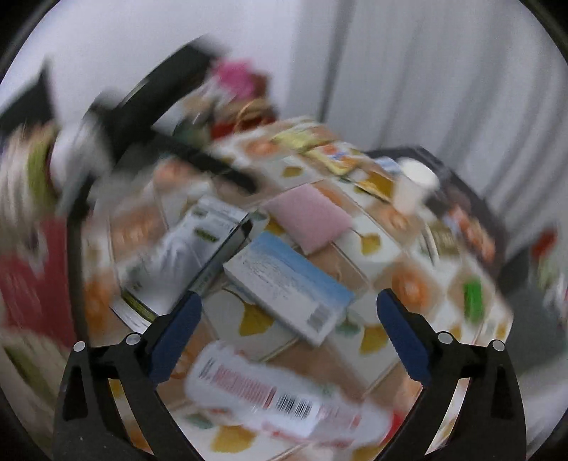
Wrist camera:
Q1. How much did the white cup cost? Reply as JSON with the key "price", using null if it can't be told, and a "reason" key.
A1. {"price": null, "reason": "The price can't be told from the photo."}

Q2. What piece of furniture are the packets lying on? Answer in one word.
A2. Table

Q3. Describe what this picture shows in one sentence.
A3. Black gripper fingers reach over a table with a patterned surface, where various packets and a white cup are scattered in a blurry indoor scene.

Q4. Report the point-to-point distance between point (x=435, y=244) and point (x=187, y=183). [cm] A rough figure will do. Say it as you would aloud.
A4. Forty-two centimetres.

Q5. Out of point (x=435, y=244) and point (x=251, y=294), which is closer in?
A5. Point (x=251, y=294).

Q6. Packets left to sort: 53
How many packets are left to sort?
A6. 53 packets

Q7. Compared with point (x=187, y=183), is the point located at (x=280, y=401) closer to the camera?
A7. Yes.

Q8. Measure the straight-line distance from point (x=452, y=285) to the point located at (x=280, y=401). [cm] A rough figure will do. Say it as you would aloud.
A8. Twenty-nine centimetres.

